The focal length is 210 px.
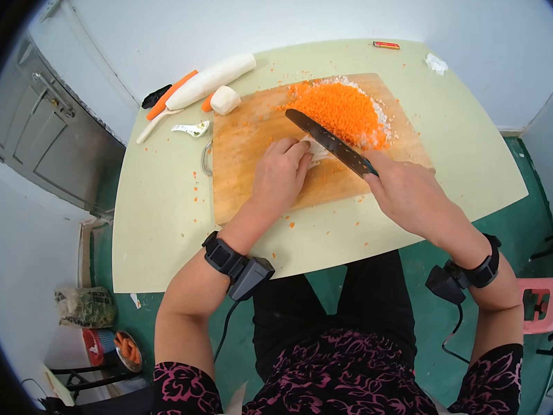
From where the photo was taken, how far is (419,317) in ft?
2.649

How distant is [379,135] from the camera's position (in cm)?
31.5

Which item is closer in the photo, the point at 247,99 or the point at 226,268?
the point at 226,268

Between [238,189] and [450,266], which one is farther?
[238,189]

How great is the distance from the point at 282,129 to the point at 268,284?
36.5cm

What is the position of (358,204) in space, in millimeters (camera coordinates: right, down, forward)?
(126, -5, 311)

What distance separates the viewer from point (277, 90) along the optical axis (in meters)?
0.401

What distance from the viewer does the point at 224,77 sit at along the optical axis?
1.407 feet

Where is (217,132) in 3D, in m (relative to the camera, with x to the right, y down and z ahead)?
(-0.119, -0.148, 0.395)

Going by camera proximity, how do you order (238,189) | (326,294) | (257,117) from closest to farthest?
(238,189) < (257,117) < (326,294)

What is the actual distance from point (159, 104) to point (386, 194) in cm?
58.1

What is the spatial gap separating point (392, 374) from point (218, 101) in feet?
1.750

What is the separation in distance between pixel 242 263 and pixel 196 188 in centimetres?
18.2

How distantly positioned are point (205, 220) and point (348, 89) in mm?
346

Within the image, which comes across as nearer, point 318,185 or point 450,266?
point 450,266

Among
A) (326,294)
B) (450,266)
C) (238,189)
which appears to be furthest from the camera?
(326,294)

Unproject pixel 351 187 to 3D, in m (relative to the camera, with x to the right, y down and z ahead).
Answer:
(0.113, -0.031, 0.306)

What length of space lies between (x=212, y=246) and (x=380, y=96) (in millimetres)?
411

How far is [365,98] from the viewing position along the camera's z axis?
316 mm

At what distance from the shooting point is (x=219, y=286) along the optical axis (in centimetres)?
27.1

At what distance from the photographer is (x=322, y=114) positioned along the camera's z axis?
339mm

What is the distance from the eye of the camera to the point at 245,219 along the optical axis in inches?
11.00

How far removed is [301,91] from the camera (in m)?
0.371
